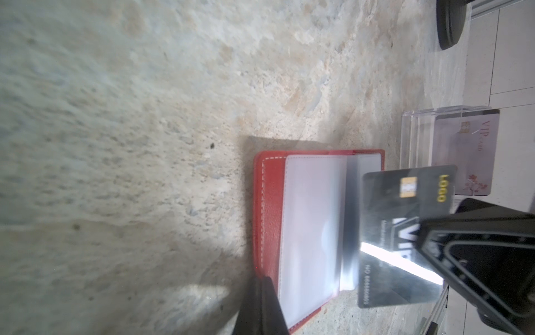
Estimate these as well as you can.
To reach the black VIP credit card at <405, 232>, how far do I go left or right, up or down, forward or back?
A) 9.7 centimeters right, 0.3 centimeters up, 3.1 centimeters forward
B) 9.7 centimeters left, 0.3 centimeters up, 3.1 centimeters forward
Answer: A
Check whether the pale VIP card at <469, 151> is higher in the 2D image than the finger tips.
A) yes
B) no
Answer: A
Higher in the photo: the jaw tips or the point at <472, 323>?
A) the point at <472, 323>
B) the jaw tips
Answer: B
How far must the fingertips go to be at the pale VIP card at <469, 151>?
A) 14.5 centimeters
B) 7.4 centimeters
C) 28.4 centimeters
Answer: C
